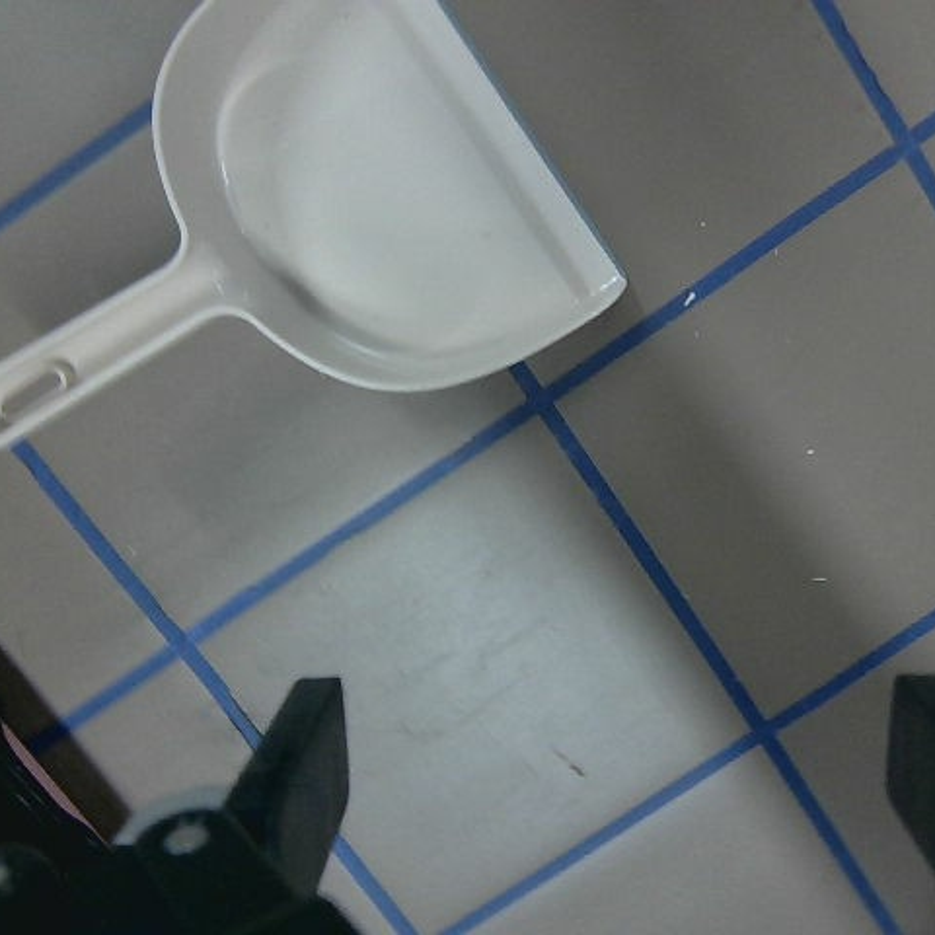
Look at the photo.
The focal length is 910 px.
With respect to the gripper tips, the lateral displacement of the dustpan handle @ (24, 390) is 9.8 inches left.
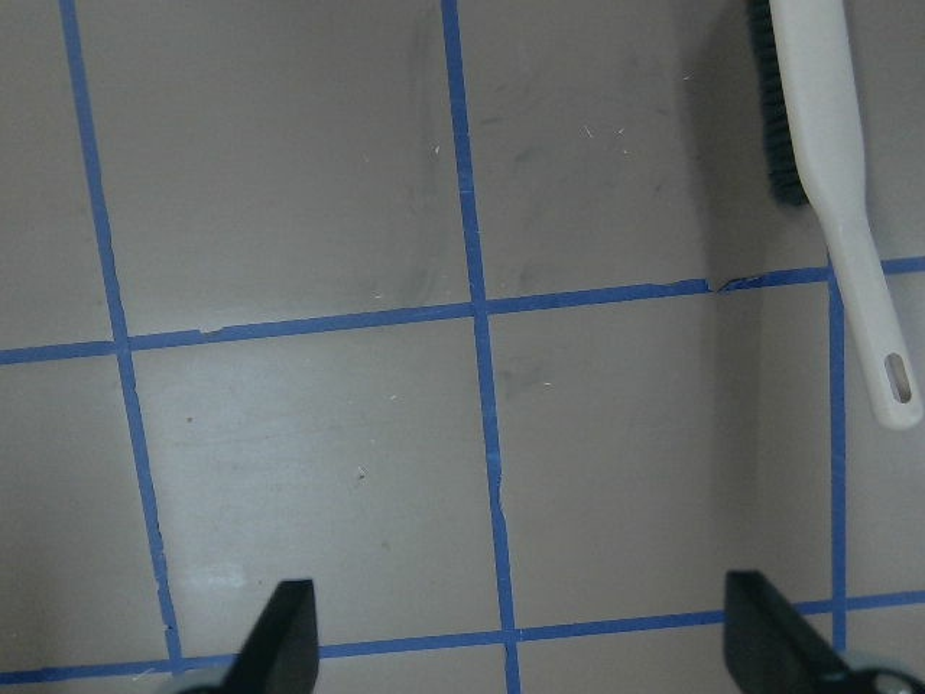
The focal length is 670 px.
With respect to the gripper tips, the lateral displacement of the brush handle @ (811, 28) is 7.0 inches right.
